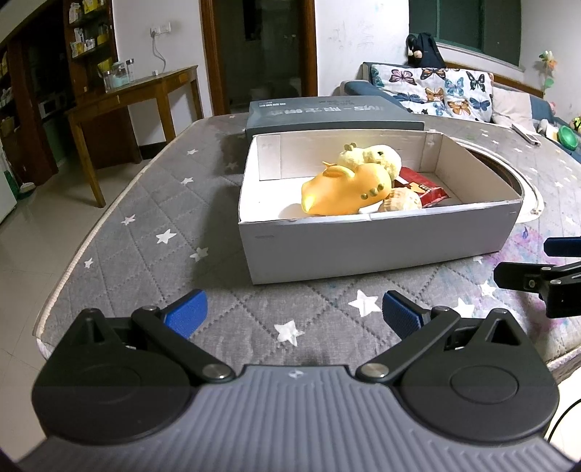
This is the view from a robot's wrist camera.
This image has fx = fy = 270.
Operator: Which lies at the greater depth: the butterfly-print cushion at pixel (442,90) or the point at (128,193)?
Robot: The butterfly-print cushion at pixel (442,90)
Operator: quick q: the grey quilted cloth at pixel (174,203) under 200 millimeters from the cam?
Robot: No
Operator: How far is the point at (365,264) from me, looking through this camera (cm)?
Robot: About 21.9 centimeters
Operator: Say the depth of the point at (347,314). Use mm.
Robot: About 200 millimeters
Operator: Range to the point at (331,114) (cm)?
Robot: About 39.8 centimeters
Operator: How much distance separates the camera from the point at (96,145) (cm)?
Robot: About 207.6 centimeters
